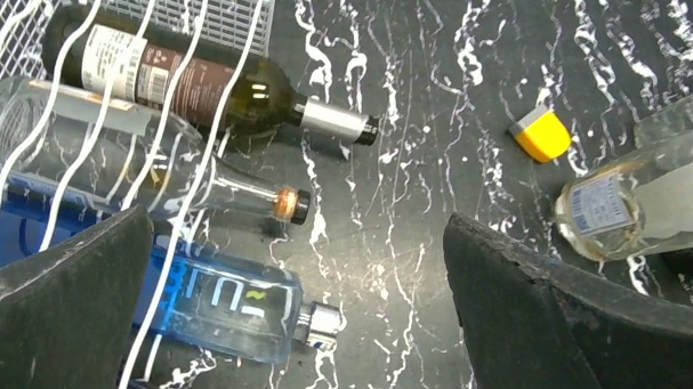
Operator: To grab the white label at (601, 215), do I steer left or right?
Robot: right
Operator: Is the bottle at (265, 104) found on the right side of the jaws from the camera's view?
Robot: No.
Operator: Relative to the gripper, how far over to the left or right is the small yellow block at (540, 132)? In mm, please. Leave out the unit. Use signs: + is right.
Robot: 246
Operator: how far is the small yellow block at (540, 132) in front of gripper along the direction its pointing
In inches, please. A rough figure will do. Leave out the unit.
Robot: 10
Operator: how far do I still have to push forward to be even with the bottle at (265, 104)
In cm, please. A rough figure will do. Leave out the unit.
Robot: 23
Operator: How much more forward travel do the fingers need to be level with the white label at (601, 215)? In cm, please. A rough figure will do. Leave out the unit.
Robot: 15
